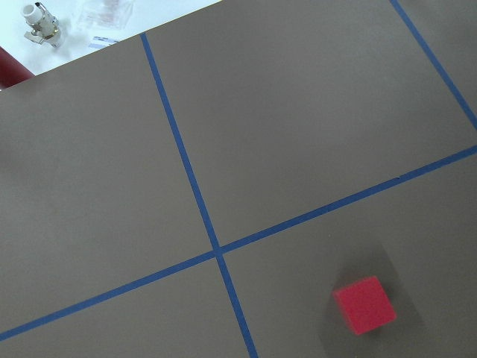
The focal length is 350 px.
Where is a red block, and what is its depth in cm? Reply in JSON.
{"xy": [363, 302], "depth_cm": 38.8}
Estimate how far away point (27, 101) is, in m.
0.58
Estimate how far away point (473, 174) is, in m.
0.46
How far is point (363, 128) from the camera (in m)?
0.50
